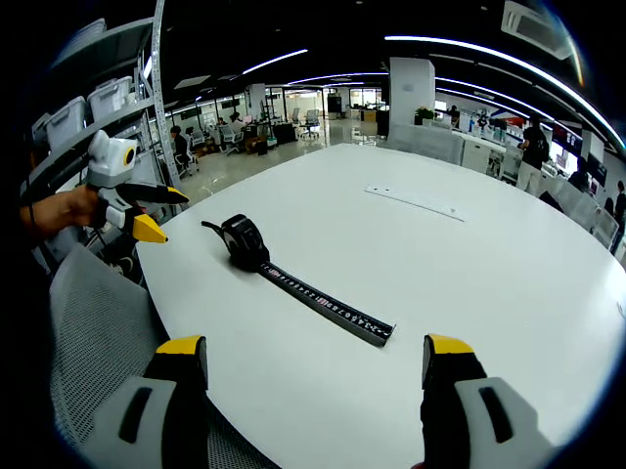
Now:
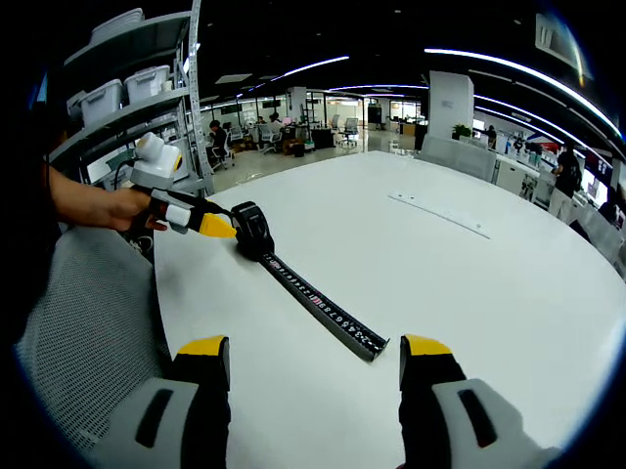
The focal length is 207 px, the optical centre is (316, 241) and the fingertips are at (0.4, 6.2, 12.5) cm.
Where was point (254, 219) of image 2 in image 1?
[249, 232]
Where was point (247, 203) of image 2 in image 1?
[238, 217]
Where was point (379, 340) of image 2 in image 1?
[386, 327]
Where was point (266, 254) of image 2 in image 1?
[263, 264]
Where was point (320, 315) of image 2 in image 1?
[329, 314]
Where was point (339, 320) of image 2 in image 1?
[348, 316]
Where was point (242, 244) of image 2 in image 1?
[236, 257]
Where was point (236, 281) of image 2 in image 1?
[239, 294]
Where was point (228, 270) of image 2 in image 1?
[226, 282]
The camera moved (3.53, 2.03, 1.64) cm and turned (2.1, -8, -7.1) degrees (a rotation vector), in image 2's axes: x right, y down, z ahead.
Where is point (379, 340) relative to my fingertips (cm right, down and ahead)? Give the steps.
Match in image 1: (386, 327)
Lens distortion: noticeable, but triangulation still works here
With the camera's turn undone = (386, 327) rotated by (-2.1, 8, 7.1) degrees = (409, 352)
Shift in x = 409 − 379 = 30 px
Pixels from centre = 409 − 316 = 93 px
Depth = (focal length × move right − pixels from centre × move ahead) / shift = (207 × 3.53 − 93 × 1.64) / 30 = (730.71 − 152.52) / 30 = 578.19 / 30 = 19.3 cm
Right of the camera ≈ 6.6 cm
Down from the camera ≈ 10.5 cm
From the fingertips = (right, down, depth) − fingertips = (6.6, 10.5, 19.3) − (0.4, 6.2, 12.5) = (6.2, 4.3, 6.8) cm
Would closing now pinch that exact spot? no
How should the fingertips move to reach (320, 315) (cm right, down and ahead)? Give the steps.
Match in image 1: (329, 314)
Lens distortion: small
With the camera's turn undone = (329, 314) rotated by (-2.1, 8, 7.1) degrees = (349, 327)
Shift in x = 349 − 320 = 29 px
Pixels from centre = 349 − 316 = 33 px
Depth = (focal length × move right − pixels from centre × move ahead) / shift = (207 × 3.53 − 33 × 1.64) / 29 = (730.71 − 54.12) / 29 = 676.59 / 29 = 23.3 cm
Right of the camera ≈ 0.4 cm
Down from the camera ≈ 8.7 cm
From the fingertips = (right, down, depth) − fingertips = (0.4, 8.7, 23.3) − (0.4, 6.2, 12.5) = (0.0, 2.5, 10.8) cm
Would closing now pinch that exact spot? no
